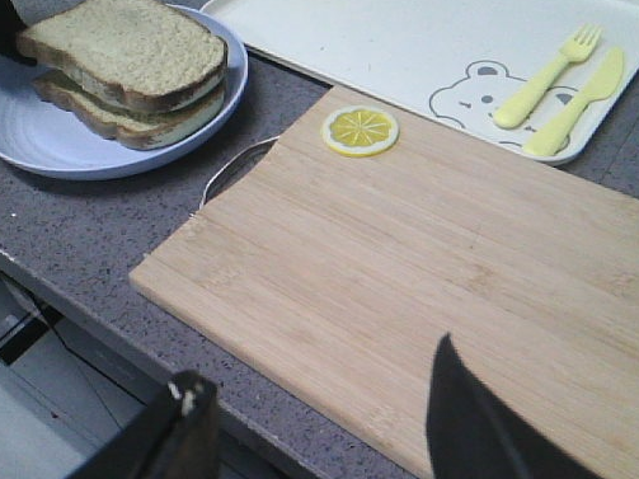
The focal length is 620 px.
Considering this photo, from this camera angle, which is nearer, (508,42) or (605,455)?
(605,455)

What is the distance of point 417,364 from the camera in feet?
1.15

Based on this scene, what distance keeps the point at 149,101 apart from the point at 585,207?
314 millimetres

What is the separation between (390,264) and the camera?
1.298ft

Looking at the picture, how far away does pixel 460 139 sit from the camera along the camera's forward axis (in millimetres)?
468

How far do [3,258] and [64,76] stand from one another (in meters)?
0.17

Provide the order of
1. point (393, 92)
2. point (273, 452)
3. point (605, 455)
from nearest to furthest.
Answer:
point (605, 455)
point (273, 452)
point (393, 92)

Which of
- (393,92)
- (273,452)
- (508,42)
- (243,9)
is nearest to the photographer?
(273,452)

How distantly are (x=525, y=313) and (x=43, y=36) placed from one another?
0.41 m

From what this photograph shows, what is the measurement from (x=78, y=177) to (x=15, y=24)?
14.2 cm

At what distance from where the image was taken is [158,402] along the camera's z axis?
0.320 feet

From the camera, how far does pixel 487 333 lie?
361mm

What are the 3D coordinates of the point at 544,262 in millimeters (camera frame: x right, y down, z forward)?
(139, 14, 393)

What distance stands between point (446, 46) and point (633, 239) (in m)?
0.26

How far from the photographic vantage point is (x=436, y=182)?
44.1 centimetres

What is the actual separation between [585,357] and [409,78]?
289 millimetres

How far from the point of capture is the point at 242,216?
1.401 feet

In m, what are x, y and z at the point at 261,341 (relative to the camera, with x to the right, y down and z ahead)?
(-0.034, 0.059, 0.364)

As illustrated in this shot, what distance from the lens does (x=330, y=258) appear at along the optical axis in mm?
401

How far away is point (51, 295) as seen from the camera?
0.42 meters

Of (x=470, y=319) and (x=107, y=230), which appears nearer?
(x=470, y=319)

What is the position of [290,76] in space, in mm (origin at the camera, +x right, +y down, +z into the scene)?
(-26, -144, 553)

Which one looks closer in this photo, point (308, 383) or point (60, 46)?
point (308, 383)
